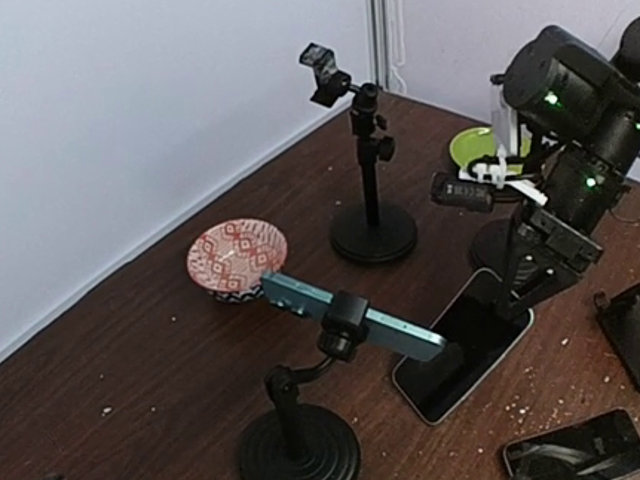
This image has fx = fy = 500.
How far does pixel (x=337, y=63) sit from pixel (x=2, y=351), in cm?
Answer: 74.1
Give the 3D distance separating pixel (x=376, y=268) and pixel (x=394, y=67). (in cm)
Answer: 54.8
Give the depth of pixel (x=437, y=342) relative to the camera. (in cm)
Answer: 34.5
